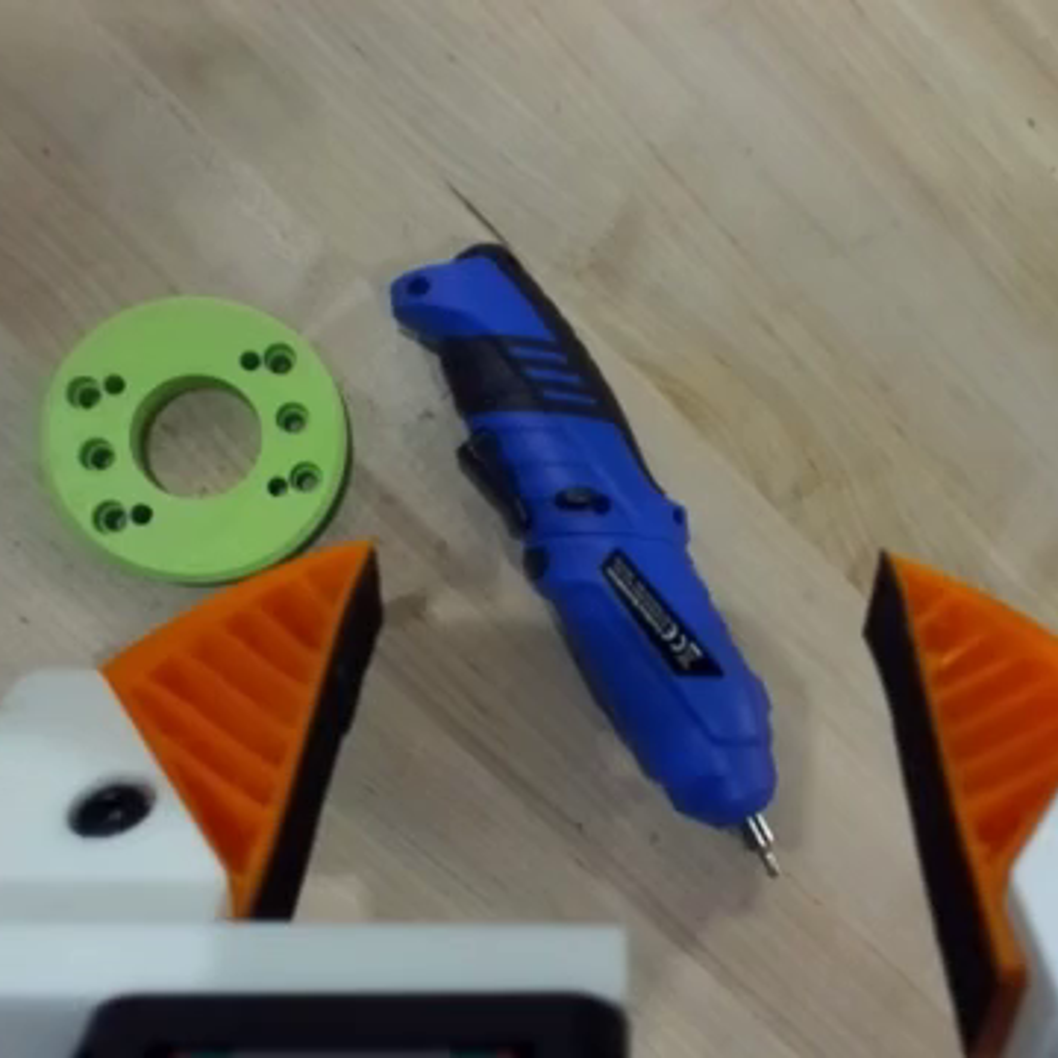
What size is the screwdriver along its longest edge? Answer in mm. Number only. 218
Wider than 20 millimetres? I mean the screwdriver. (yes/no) yes
